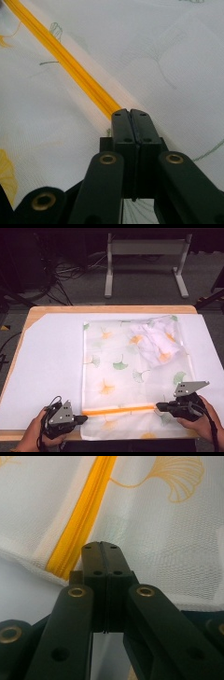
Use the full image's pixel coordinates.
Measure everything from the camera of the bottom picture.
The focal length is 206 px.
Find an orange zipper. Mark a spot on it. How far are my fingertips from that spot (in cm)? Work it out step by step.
Where the fingertips would meet: pixel (95, 557), depth ≈ 10.8 cm
Orange zipper: pixel (82, 514), depth ≈ 12.2 cm
Ahead = object depth - fingertip depth = 12.2 - 10.8 = 1.4 cm
Right of the fingertips ≈ -0.7 cm
Down from the fingertips ≈ -2.7 cm
Straight-line distance = √(ahead² + right² + down²) = √(1.4² + (-0.7)² + (-2.7)²) = 3.1 cm
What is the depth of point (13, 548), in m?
0.110
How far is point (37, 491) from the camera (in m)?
0.129
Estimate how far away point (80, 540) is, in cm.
11.2
